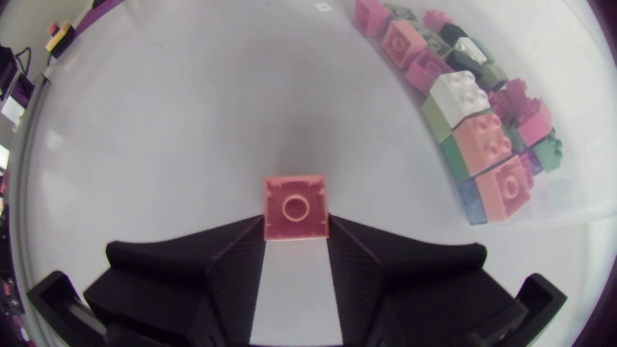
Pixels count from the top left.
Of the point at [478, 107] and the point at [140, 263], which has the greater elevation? the point at [140, 263]
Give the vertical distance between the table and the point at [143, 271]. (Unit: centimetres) approximately 8.7 centimetres
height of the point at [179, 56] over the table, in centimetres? approximately 0.0 centimetres
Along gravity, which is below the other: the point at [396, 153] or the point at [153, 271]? the point at [396, 153]
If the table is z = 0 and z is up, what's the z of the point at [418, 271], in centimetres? approximately 8.7 centimetres
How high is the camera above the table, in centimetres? approximately 12.9 centimetres
